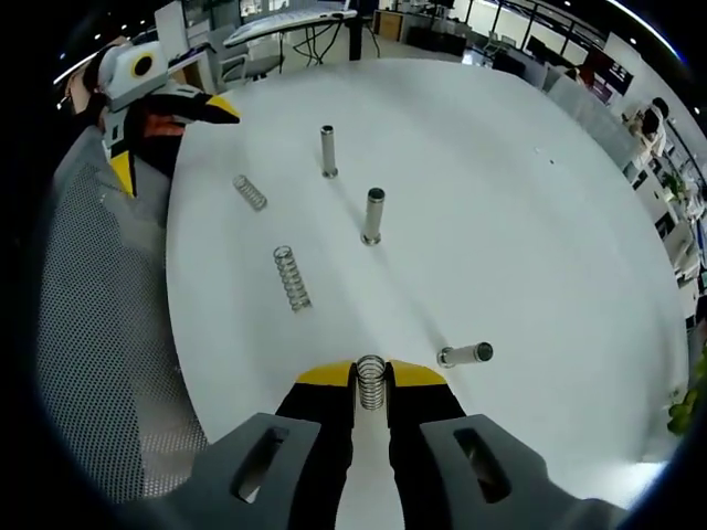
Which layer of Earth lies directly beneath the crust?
The mantle
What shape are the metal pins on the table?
Cylindrical, with a flared end
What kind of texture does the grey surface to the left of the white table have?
It has a mesh-like texture covered in tiny dots.
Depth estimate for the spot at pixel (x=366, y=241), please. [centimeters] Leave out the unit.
19.9
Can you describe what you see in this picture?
Your yellow-tipped gripper is holding a coil spring over a white table with two more springs and three metal pins on it, while another gripper is at the upper left and an office is in the background.
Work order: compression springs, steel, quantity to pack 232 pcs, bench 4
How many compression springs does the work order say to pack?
The work order says to pack 232 pieces.
